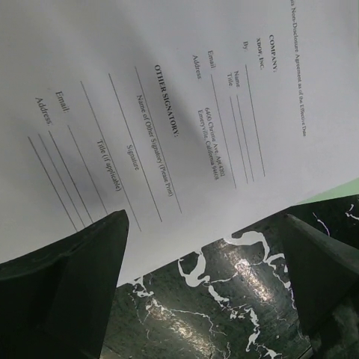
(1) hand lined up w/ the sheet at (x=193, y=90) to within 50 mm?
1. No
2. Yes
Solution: 2. Yes
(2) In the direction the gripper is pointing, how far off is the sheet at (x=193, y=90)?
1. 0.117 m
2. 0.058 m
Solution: 2. 0.058 m
